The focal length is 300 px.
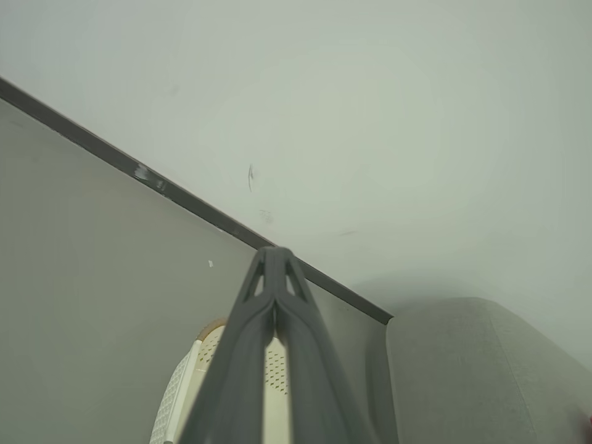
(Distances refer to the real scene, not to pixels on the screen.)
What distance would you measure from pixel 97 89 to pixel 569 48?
76.7cm

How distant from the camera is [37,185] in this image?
50.4 centimetres

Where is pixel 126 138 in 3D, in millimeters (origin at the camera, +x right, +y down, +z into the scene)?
(-348, -172, 593)

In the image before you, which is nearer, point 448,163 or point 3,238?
point 3,238

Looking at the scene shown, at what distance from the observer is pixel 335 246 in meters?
0.72

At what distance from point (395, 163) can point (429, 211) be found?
0.14 metres

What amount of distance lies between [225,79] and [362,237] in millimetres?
435

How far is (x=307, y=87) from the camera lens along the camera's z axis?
49.4 cm

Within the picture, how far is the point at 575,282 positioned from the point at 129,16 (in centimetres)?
106.3

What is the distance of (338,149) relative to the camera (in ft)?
1.84

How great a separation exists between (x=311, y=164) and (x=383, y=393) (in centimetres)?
50.0

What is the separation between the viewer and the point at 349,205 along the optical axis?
25.24 inches

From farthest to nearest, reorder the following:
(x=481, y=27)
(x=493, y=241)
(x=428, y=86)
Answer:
(x=493, y=241) → (x=428, y=86) → (x=481, y=27)

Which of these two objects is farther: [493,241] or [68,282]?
[493,241]

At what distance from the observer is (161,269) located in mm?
567

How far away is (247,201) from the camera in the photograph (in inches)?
26.20

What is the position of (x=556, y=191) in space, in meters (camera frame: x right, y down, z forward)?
(0.484, -0.057, 0.565)

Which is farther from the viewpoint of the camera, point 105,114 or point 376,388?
point 376,388

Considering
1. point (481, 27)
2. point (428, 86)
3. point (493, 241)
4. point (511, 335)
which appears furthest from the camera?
point (493, 241)

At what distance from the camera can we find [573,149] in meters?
0.51

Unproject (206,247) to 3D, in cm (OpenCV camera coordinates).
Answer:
(-19.8, 5.6, 66.2)

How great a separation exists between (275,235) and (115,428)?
1.508 feet

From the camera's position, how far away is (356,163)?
57.6 cm
